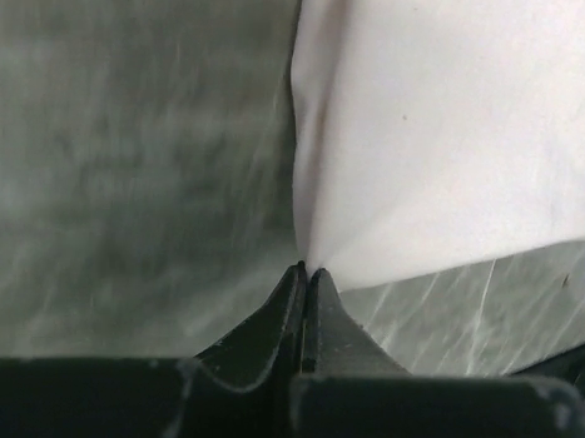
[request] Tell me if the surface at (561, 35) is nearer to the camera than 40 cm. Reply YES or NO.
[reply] YES
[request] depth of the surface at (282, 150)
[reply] 16.0 cm
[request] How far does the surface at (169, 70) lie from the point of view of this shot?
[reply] 13.2 cm
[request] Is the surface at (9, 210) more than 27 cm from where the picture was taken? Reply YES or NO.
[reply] NO
